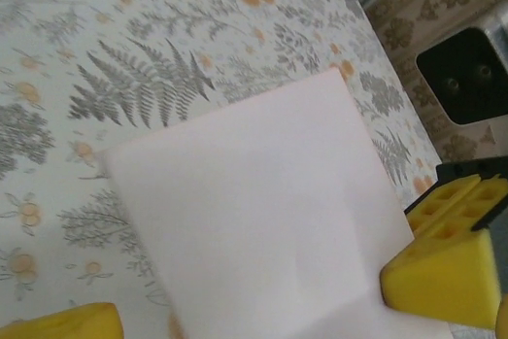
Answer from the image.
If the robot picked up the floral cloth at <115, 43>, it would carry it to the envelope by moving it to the right in the frame.
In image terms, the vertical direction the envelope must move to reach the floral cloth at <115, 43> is up.
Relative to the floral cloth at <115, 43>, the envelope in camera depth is closer.
